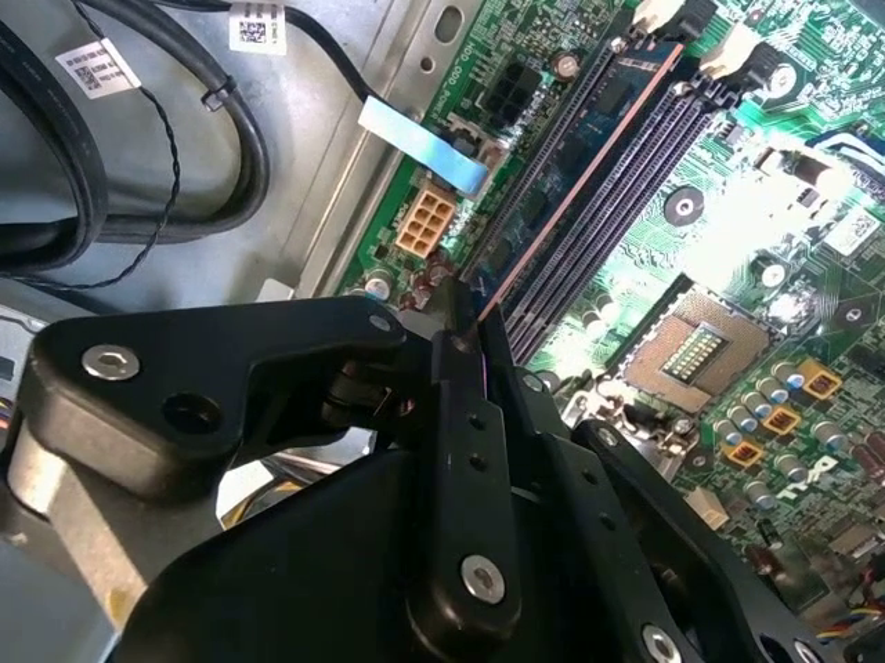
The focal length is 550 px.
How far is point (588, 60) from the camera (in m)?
0.142
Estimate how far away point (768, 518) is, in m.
0.233
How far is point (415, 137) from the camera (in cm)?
13.8
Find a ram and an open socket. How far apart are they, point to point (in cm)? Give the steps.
Ram: at (588, 181), depth ≈ 15.5 cm
Open socket: at (692, 352), depth ≈ 18.9 cm
Offset across the image ≈ 6.7 cm
Depth offset = 18.9 − 15.5 = 3.4 cm
Total distance = √(offset across the image² + depth offset²) = √(6.7² + 3.4²) = 7.5 cm
